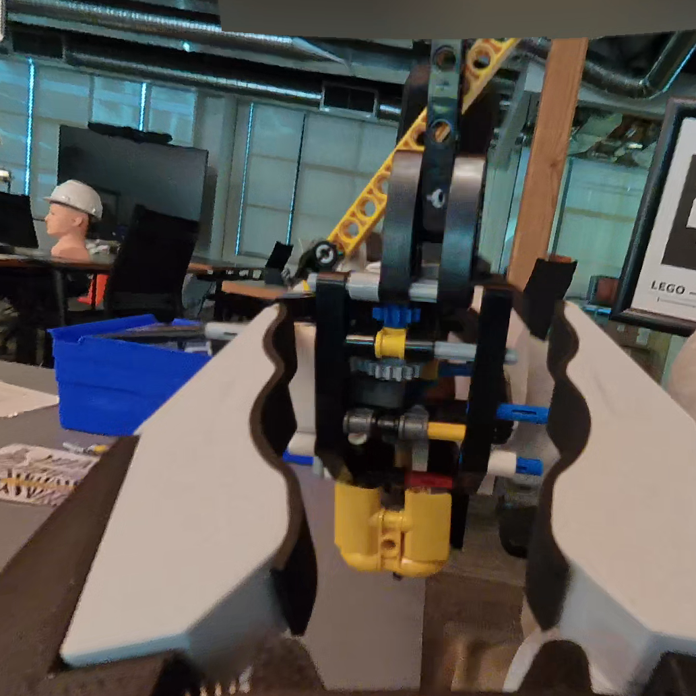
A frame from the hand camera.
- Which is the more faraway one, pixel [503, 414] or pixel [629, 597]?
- pixel [503, 414]
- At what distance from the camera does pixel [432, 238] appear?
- 150 millimetres
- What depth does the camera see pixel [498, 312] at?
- 142 millimetres
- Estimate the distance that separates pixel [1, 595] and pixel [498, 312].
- 115 millimetres
